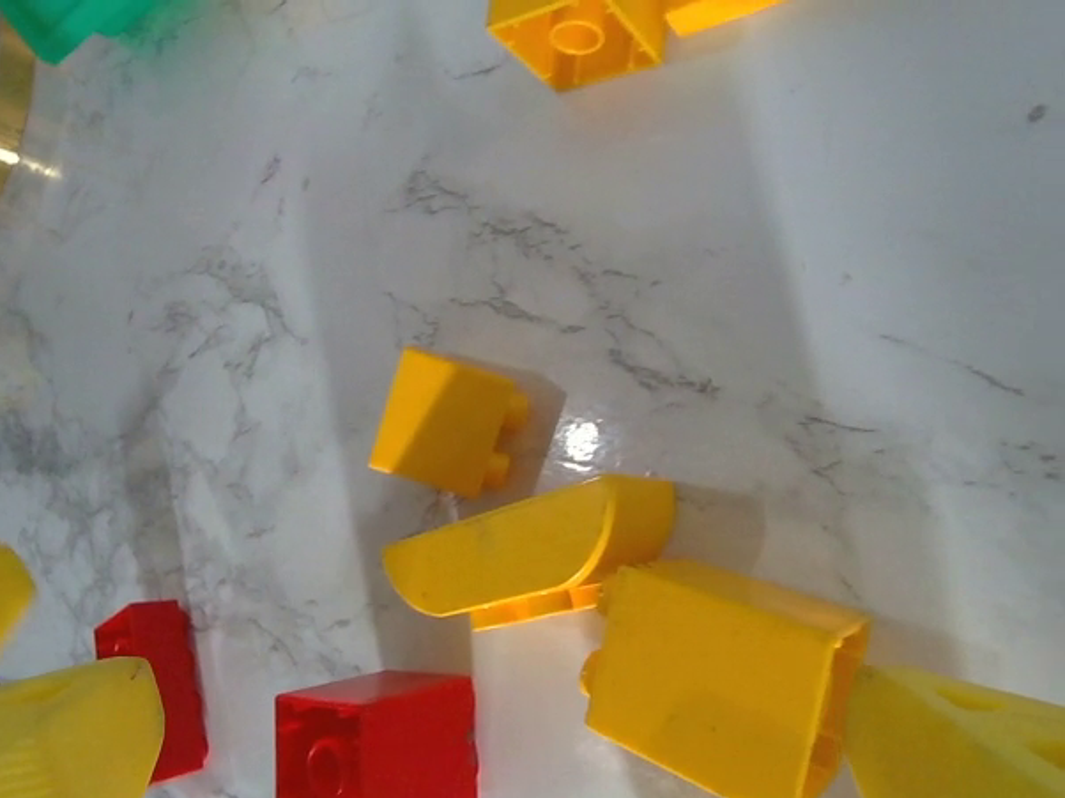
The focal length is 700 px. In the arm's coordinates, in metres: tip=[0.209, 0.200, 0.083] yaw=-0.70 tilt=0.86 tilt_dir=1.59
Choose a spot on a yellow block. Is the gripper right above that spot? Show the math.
Yellow block: at (720, 708)
Spot straight below the gripper: (639, 663)
Gap right in the image ≈ 0.014 m
Gap up in the image ≈ -0.006 m
Image right, in the arm's axes = (cos(yaw), sin(yaw)) = (cos(-0.70), sin(-0.70)) = (0.765, -0.644)
Image up, in the arm's axes = (-sin(yaw), cos(yaw)) = (0.644, 0.765)
Move = gap right × image right + gap up × image up = 0.014 × (0.765, -0.644) + (-0.006) × (0.644, 0.765) = (0.007, -0.014) m
Target = tip + move = (0.209, 0.200) + (0.007, -0.014) = (0.216, 0.186) m
Length of the move = √(0.007² + (-0.014)²) = 0.016 m
Lined up (within 0.02 m)? 0.016 < 0.02, so yes
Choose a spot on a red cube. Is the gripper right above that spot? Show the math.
Red cube: at (375, 758)
Spot straight below the gripper: (639, 663)
Gap right in the image ≈ -0.061 m
Gap up in the image ≈ -0.025 m
Image right, in the arm's axes = (cos(yaw), sin(yaw)) = (cos(-0.70), sin(-0.70)) = (0.765, -0.644)
Image up, in the arm's axes = (-sin(yaw), cos(yaw)) = (0.644, 0.765)
Move = gap right × image right + gap up × image up = -0.061 × (0.765, -0.644) + (-0.025) × (0.644, 0.765) = (-0.063, 0.020) m
Target = tip + move = (0.209, 0.200) + (-0.063, 0.020) = (0.146, 0.220) m
Length of the move = √((-0.063)² + 0.020²) = 0.066 m
Lined up (within 0.02 m)? 0.066 ≥ 0.02, so no
